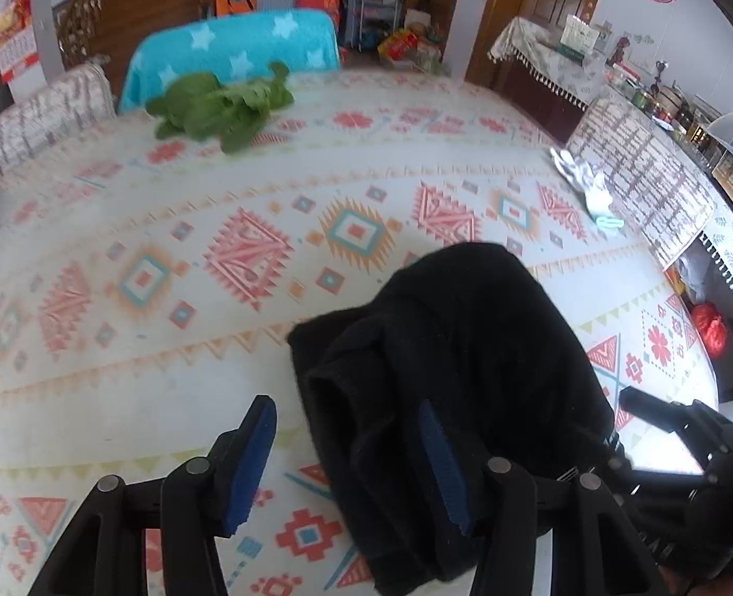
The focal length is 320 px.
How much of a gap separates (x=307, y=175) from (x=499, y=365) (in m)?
0.26

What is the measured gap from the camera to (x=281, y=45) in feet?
1.60

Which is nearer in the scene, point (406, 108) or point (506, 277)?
point (506, 277)

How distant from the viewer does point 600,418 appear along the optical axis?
0.14m

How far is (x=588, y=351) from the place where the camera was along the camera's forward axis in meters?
0.24

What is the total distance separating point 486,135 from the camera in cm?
43.0

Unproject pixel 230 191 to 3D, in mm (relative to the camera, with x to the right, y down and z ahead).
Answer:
(-131, -106, 284)

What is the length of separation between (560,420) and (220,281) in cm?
24.7

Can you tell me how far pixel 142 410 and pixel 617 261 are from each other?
1.686ft

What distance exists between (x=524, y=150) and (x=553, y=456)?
1.512 feet

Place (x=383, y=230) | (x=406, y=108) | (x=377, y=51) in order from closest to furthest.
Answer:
1. (x=383, y=230)
2. (x=406, y=108)
3. (x=377, y=51)

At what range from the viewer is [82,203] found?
25.9 cm

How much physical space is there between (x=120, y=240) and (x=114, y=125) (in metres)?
0.34

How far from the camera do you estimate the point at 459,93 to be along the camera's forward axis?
0.53 m

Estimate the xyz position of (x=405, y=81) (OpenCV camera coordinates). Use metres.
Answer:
(0.081, -0.422, 0.522)

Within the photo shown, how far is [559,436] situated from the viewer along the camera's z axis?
0.459 ft

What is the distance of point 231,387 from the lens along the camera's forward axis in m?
0.19

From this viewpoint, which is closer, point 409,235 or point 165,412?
point 165,412

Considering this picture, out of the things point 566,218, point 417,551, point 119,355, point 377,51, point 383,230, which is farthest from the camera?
point 377,51

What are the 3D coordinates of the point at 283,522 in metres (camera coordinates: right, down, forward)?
(-0.046, 0.128, 0.147)

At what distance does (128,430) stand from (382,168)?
1.098 feet

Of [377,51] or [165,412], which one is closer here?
[165,412]

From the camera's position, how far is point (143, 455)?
15.0cm
